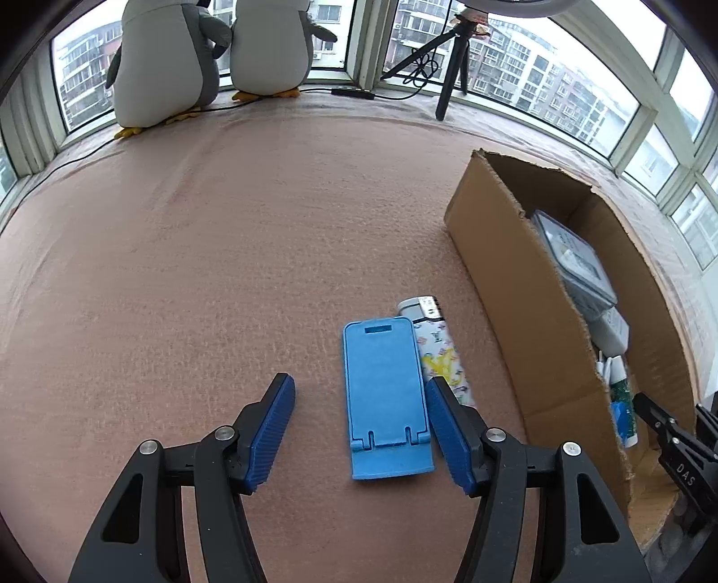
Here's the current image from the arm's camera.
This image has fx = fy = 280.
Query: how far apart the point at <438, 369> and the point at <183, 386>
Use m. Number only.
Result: 0.130
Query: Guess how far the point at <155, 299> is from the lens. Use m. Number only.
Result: 0.135
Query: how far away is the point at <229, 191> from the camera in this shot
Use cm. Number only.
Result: 18.9
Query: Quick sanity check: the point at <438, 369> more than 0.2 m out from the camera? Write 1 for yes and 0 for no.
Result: 0
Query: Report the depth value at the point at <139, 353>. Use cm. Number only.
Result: 11.7
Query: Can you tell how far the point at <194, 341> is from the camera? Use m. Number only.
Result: 0.128
